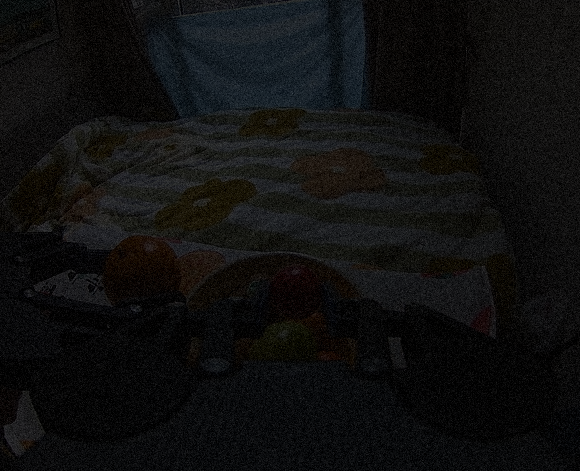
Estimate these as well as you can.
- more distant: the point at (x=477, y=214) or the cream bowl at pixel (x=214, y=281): The point at (x=477, y=214)
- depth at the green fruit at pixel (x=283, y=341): 185 mm
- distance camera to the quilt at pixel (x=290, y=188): 739 mm
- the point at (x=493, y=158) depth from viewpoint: 825 mm
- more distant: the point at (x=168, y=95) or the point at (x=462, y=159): The point at (x=168, y=95)
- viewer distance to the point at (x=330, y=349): 211 mm
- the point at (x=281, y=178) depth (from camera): 787 mm
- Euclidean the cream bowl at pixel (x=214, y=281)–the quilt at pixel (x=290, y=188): 488 mm
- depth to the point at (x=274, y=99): 1437 mm
